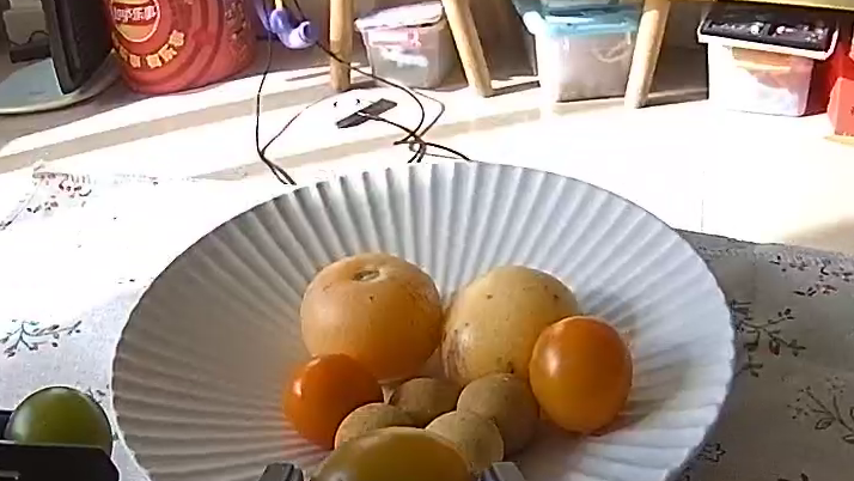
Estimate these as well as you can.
Question: To get the white ribbed plate at column 207, row 348 out of the picture by the longest sideways route, do I slide it right or left?
[A] left [B] right
Answer: B

Question: A puck slides from the white ribbed plate at column 207, row 348 horizontally toward the right border of the image. Will it go over the image's central vertical line?
[A] no [B] yes
Answer: B

